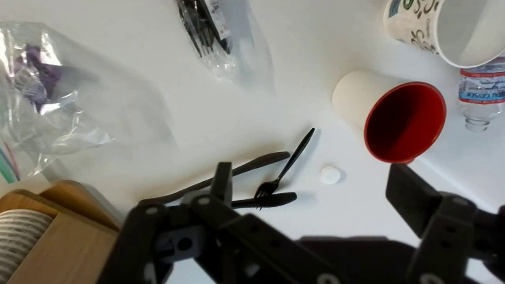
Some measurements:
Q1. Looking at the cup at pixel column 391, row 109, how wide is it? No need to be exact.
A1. 3 inches

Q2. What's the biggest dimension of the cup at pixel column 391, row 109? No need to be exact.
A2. 5 inches

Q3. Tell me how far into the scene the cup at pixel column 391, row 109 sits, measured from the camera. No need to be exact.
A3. 14 inches

